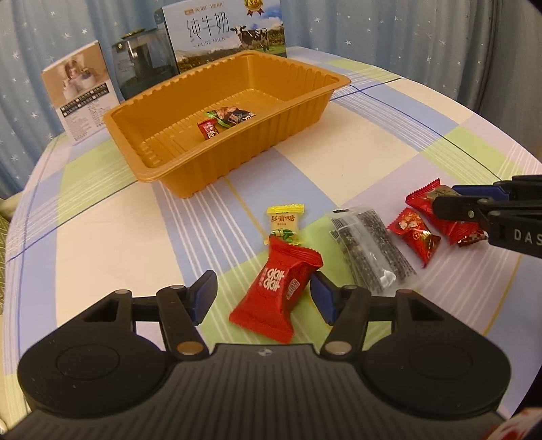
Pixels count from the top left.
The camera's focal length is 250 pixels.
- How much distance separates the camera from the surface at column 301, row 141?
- 11.5 in
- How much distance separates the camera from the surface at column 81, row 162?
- 13.5 in
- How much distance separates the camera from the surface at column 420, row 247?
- 6.6 in
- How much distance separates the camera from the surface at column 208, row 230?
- 8.7 in
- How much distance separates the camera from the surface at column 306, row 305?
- 6.5 in
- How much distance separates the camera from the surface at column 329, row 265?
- 7.3 in
